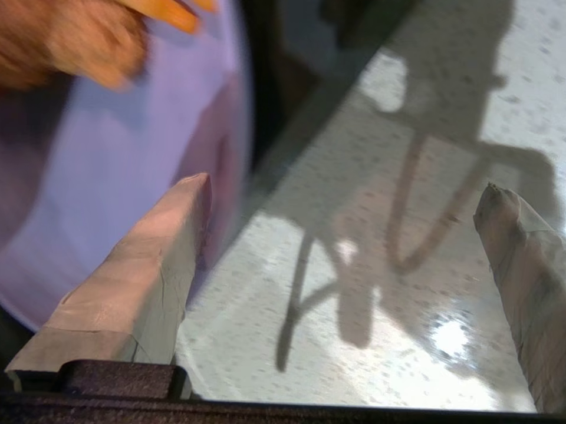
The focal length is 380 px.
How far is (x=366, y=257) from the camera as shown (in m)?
0.185

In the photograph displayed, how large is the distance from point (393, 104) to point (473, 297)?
9.3cm

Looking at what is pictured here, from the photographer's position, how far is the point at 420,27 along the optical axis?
15.3cm

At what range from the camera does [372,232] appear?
7.12 inches

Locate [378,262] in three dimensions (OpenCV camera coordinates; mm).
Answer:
(47, 25, 182)

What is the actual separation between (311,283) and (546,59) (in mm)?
144

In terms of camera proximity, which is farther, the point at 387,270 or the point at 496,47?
the point at 387,270

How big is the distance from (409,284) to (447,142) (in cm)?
6.8

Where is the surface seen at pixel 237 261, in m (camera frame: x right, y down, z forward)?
(-0.026, 0.029, 0.224)

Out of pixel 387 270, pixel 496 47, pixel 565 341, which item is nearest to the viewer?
pixel 565 341

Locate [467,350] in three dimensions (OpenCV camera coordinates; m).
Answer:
(0.085, 0.064, 0.169)

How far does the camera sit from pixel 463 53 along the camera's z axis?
0.483 feet

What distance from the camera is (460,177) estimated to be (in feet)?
0.514

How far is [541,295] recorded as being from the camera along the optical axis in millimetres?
85

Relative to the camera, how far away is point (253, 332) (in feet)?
0.753

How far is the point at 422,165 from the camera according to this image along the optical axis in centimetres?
16.3

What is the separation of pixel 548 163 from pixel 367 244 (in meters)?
0.083

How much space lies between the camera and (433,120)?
158 mm

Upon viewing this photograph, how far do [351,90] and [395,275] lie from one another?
0.293ft

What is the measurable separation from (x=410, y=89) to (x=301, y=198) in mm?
74

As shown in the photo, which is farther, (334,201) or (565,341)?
(334,201)

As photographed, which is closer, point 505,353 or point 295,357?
point 505,353

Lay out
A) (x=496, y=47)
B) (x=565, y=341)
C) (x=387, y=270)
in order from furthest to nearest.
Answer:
(x=387, y=270) → (x=496, y=47) → (x=565, y=341)
